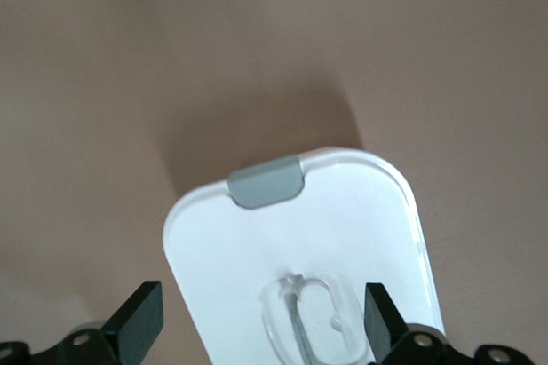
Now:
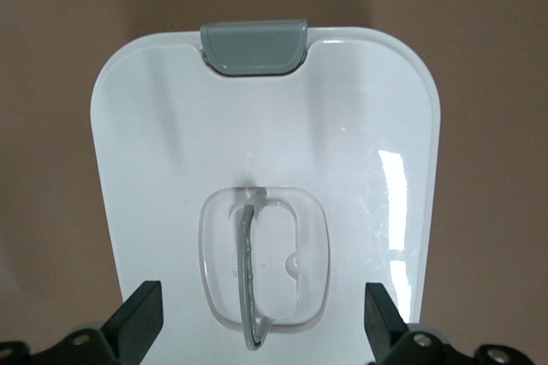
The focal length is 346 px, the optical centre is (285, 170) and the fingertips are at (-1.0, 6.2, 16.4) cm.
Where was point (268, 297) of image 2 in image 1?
[324, 349]
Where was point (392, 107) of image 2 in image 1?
[375, 201]
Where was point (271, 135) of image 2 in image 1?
[294, 239]
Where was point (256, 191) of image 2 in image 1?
[294, 278]
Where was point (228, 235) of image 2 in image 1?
[282, 311]
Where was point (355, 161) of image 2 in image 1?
[359, 242]
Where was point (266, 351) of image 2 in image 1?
out of view
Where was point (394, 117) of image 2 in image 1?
[378, 207]
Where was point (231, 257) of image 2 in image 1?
[288, 327]
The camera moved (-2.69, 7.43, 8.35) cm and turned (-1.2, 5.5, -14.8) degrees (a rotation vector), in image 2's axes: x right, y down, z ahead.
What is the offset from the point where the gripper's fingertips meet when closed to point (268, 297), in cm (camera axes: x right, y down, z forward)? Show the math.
In image 1: (324, 349)
Lens distortion: small
With the camera's turn undone = (324, 349) rotated by (1.2, -5.5, 14.8) degrees = (245, 340)
Shift in y = 340 - 297 = 43 px
Pixels from centre = 340 - 170 = 170 px
Depth = (focal length × move down - pixels from centre × move ahead) / shift = (346 × 7.43 - 170 × 8.35) / 43 = (2570.78 - 1419.5) / 43 = 1151.28 / 43 = 26.8 cm
Right of the camera = (x - centre x) × depth / focal length = (268 - 285) × 26.8 / 346 = -1.3 cm
Down from the camera = (y - centre y) × depth / focal length = (297 - 170) × 26.8 / 346 = 9.8 cm
Offset = (right, down, depth) - fingertips = (-1.3, 9.8, 26.8) - (-1.0, 6.2, 16.4) = (-0.3, 3.6, 10.4) cm
Would closing now pinch that exact spot? no
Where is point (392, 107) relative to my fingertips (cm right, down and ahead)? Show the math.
In image 1: (375, 201)
Lens distortion: small
With the camera's turn undone = (375, 201) rotated by (1.2, -5.5, 14.8) degrees = (331, 211)
Shift in y = 211 - 107 = 104 px
Pixels from centre = 211 - 170 = 41 px
Depth = (focal length × move down - pixels from centre × move ahead) / shift = (346 × 7.43 - 41 × 8.35) / 104 = (2570.78 - 342.35) / 104 = 2228.43 / 104 = 21.4 cm
Right of the camera = (x - centre x) × depth / focal length = (392 - 285) × 21.4 / 346 = 6.6 cm
Down from the camera = (y - centre y) × depth / focal length = (107 - 170) × 21.4 / 346 = -3.9 cm
Offset = (right, down, depth) - fingertips = (6.6, -3.9, 21.4) - (-1.0, 6.2, 16.4) = (7.6, -10.1, 5.0) cm
Would closing now pinch that exact spot? no
